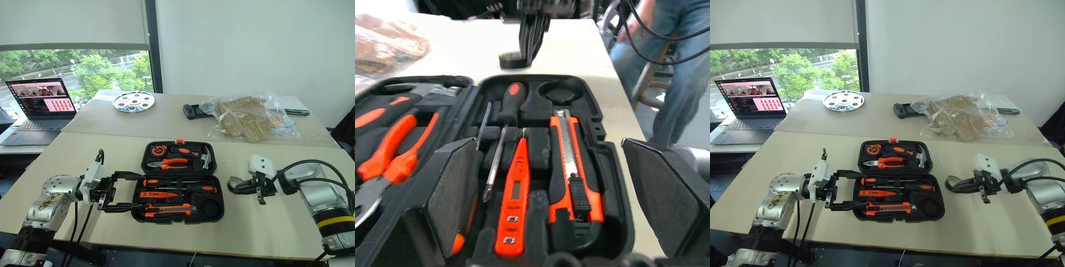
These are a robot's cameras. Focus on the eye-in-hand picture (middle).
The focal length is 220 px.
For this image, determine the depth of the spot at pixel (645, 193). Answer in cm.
approx. 8.2 cm
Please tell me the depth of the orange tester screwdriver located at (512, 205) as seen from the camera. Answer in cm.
approx. 15.3 cm
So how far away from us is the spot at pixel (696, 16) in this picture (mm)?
approx. 704 mm
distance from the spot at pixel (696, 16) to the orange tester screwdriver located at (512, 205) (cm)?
approx. 89.1 cm
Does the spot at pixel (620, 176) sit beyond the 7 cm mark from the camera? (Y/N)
Y
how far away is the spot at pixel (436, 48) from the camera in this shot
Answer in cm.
approx. 47.8 cm
